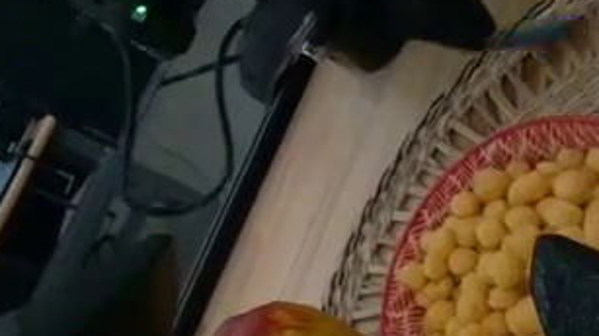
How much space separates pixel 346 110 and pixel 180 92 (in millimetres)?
3776

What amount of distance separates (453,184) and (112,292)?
0.194m

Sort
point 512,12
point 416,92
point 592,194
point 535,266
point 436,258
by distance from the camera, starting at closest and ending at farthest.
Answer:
point 535,266 < point 592,194 < point 436,258 < point 512,12 < point 416,92

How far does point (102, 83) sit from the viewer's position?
432.0 centimetres

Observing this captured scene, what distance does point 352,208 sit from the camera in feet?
1.406

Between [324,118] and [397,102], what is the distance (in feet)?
0.312

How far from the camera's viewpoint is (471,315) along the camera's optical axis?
0.728 ft

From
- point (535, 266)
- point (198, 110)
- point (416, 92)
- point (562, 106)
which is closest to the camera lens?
point (535, 266)

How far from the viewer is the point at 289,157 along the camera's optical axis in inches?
21.48

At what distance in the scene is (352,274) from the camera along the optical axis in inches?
15.15

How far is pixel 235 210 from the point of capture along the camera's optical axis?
1.832 ft

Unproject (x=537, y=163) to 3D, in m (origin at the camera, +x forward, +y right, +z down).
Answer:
(0.233, 0.088, -0.002)

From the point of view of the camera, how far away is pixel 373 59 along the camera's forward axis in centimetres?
47.9

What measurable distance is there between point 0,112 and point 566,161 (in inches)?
162.63

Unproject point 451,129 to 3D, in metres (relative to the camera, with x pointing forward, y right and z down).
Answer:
(0.372, 0.090, -0.022)

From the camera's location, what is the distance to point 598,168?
0.207m

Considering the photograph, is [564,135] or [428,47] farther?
[428,47]

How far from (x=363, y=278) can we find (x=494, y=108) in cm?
12.3

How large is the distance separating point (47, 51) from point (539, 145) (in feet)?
14.102

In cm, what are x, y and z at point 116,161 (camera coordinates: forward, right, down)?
(295.2, -85.1, -3.2)

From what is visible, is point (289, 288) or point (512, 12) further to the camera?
point (289, 288)

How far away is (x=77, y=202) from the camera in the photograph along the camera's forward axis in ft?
10.501

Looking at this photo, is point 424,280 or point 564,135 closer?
point 564,135
